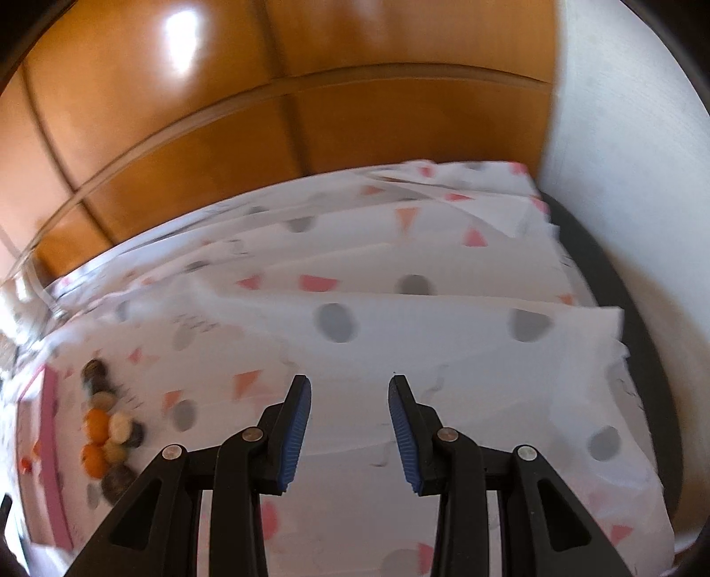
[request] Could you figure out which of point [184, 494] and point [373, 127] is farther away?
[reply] point [373, 127]
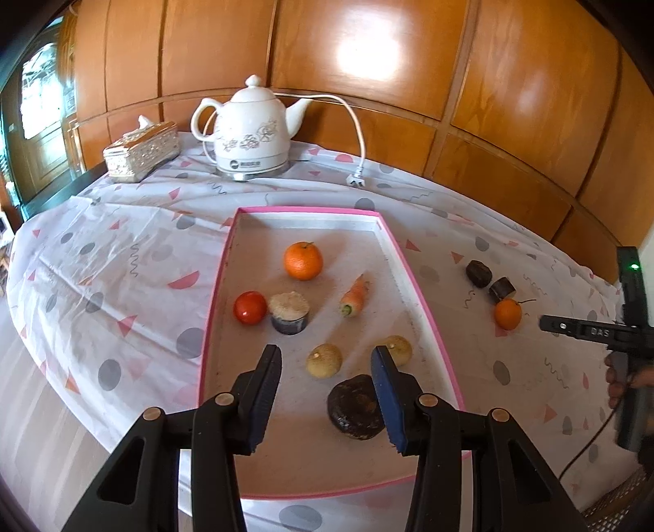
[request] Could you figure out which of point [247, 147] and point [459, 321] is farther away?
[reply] point [247, 147]
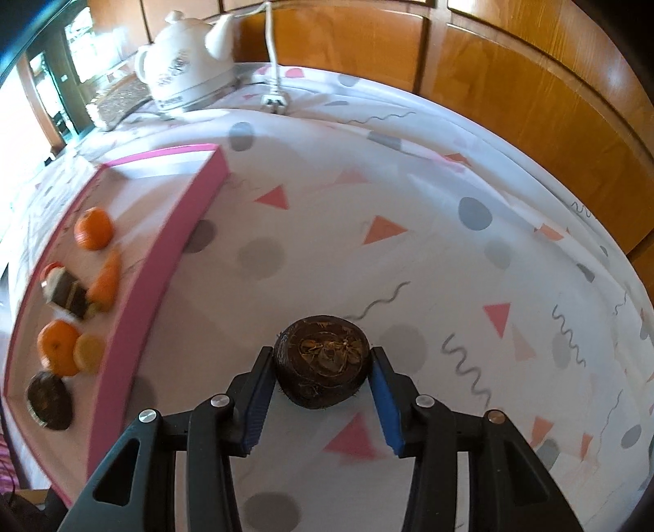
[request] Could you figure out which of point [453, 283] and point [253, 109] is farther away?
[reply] point [253, 109]
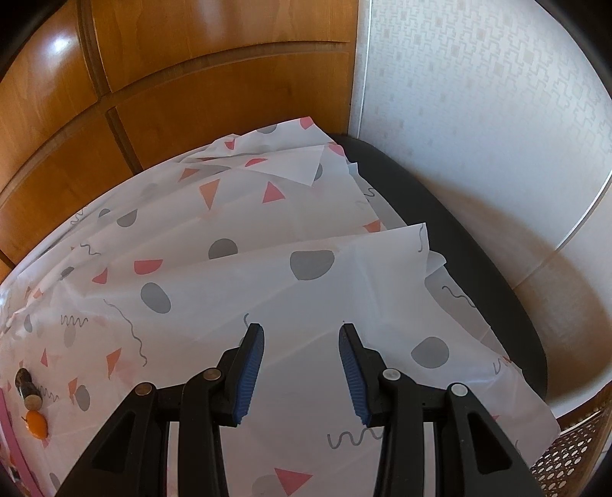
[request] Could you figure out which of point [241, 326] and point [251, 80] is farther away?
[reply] point [251, 80]
